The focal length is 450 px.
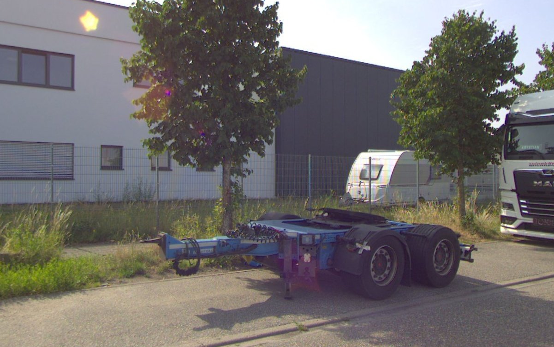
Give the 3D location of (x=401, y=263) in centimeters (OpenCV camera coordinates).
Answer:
(171, 118, 643)

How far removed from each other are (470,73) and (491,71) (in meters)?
0.73

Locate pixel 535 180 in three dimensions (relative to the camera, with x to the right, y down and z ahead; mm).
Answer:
(6023, 168, 11177)

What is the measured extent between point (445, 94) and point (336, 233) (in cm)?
785

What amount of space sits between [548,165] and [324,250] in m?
7.49

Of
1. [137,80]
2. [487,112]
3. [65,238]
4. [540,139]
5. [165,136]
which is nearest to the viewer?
[137,80]

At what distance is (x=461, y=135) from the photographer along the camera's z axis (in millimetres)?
12507

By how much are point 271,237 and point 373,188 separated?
13394mm

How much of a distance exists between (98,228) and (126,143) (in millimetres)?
11578

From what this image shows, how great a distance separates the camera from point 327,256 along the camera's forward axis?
6.16 m

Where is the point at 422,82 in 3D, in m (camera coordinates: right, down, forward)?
(3.82, -2.32, 12.37)

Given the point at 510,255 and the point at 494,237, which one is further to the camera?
the point at 494,237

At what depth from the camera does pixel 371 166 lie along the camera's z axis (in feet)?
64.8

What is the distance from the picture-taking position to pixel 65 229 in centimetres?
1020

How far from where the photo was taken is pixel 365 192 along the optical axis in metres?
15.8

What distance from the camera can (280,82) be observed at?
9020 mm

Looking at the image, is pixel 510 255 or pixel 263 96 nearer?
pixel 263 96

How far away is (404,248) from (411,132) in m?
6.06

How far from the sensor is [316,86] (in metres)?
27.8

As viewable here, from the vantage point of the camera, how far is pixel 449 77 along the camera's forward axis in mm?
13420

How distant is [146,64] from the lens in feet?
25.6

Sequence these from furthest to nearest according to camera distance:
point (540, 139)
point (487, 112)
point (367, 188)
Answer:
1. point (367, 188)
2. point (487, 112)
3. point (540, 139)

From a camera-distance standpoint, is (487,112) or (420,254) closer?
(420,254)
